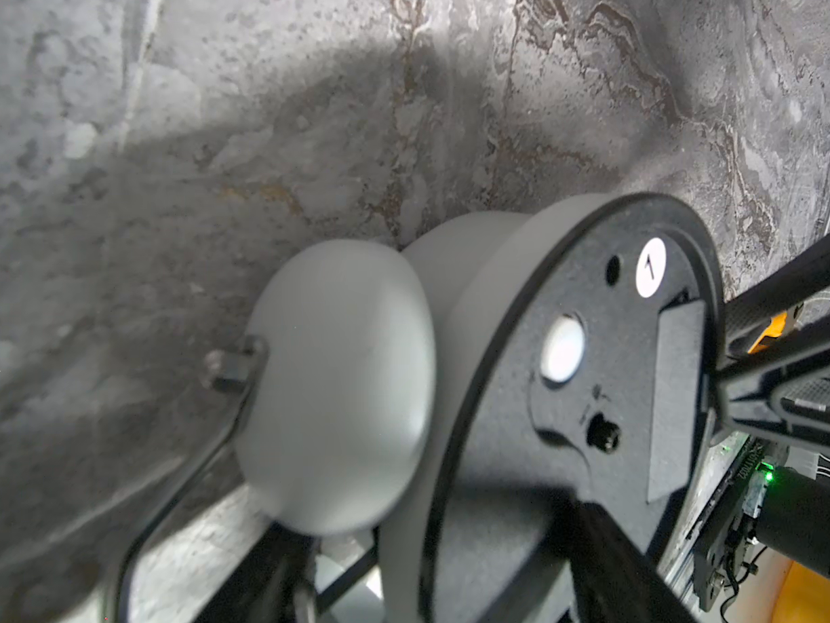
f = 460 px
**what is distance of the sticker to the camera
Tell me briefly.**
9.9 centimetres from the camera.

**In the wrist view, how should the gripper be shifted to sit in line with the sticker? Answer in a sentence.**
I'd say 4.5 centimetres right and 4.6 centimetres up.

